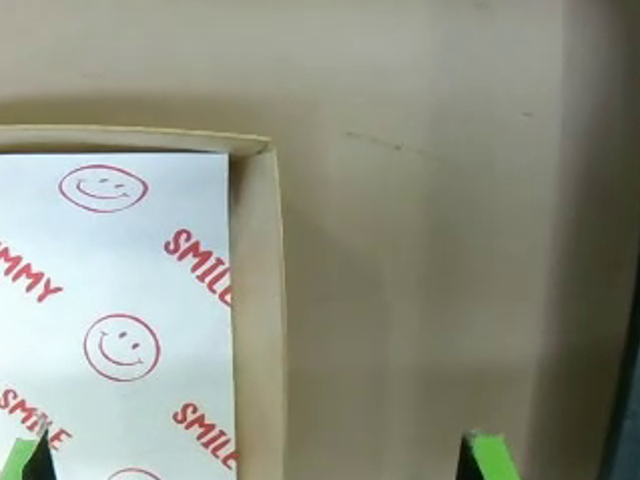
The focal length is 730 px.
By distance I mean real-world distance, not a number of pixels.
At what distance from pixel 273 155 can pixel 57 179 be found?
4.6cm

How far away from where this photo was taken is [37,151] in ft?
0.46

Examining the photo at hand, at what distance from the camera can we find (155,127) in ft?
0.49

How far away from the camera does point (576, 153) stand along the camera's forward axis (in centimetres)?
15.7

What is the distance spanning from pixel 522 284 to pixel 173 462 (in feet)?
0.32

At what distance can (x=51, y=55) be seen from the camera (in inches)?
5.64

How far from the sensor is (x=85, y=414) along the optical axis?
170 mm

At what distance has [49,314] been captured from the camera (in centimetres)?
16.0

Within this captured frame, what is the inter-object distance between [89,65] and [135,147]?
2.2 cm

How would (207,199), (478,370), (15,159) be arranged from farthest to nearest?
1. (478,370)
2. (207,199)
3. (15,159)

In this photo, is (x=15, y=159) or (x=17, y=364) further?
(x=17, y=364)

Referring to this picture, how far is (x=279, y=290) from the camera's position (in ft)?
0.53

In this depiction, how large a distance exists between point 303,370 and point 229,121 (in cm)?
6.1

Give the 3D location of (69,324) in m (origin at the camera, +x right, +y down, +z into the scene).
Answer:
(-0.058, 0.020, 0.162)

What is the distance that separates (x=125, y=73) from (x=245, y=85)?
1.00 inches

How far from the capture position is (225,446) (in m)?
0.17

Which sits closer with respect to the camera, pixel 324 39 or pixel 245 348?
pixel 324 39

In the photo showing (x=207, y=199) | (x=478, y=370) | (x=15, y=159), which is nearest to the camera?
(x=15, y=159)

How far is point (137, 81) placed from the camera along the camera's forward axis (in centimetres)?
14.7

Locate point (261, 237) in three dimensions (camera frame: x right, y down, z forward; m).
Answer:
(-0.013, 0.000, 0.158)

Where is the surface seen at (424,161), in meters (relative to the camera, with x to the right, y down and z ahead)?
(0.023, -0.017, 0.156)

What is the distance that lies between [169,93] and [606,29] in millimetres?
97

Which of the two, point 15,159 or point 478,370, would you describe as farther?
point 478,370
